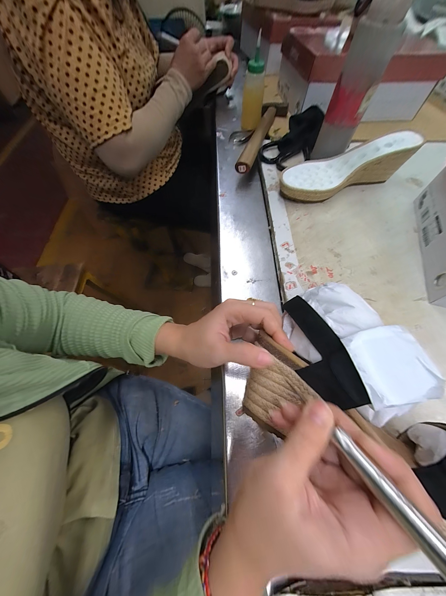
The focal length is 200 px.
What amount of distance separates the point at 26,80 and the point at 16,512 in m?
0.702

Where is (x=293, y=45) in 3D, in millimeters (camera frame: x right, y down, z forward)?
(163, -586, 468)

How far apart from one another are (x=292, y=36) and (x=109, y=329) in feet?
2.399

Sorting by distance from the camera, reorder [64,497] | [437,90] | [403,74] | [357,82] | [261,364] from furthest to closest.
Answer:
[437,90] > [403,74] > [357,82] > [64,497] > [261,364]

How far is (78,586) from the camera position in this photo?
0.686 ft

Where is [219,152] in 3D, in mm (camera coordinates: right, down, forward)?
(-9, -339, 471)

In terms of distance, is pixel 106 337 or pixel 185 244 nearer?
pixel 106 337

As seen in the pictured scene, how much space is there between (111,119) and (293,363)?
1.808ft

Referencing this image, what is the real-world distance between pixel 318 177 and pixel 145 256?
1.089 meters

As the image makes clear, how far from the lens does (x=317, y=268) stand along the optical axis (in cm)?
29.0

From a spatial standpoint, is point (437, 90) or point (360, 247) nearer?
point (360, 247)

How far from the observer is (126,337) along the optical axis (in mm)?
234

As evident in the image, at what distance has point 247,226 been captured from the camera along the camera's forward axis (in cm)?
36.1

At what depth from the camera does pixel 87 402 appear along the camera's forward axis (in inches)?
11.63

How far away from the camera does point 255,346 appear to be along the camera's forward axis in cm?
18.6

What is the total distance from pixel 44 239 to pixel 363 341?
197.2cm

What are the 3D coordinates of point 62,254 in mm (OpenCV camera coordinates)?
(-1133, -306, 1418)

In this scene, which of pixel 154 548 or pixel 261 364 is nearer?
pixel 261 364

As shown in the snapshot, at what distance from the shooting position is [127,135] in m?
0.435

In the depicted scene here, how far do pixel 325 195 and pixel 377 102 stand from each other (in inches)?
11.86

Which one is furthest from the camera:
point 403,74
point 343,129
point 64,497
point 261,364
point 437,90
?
point 437,90

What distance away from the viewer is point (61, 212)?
4.611 feet

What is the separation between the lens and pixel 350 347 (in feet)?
0.502
